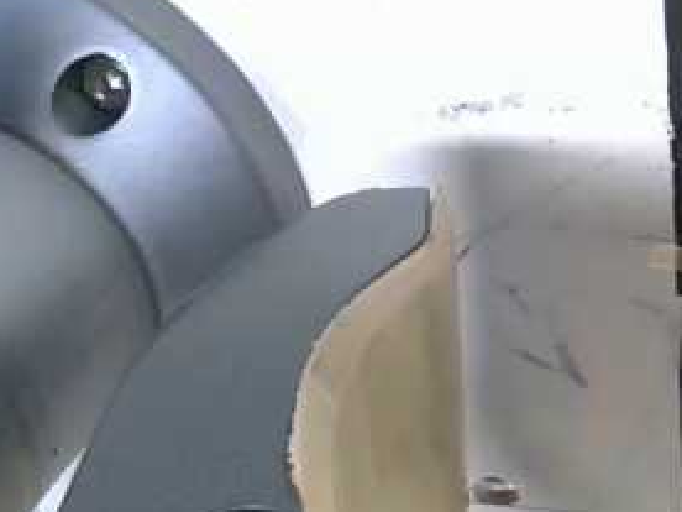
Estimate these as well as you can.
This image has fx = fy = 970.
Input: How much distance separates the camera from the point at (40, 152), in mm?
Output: approx. 163 millimeters
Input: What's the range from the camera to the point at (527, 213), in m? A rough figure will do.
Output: approx. 0.16 meters
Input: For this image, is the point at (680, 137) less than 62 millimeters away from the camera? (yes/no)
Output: no
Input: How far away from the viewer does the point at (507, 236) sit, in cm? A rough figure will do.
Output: approx. 17 centimeters
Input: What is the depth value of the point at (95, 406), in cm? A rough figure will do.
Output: approx. 16 centimeters
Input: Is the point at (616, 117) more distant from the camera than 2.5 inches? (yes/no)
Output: yes
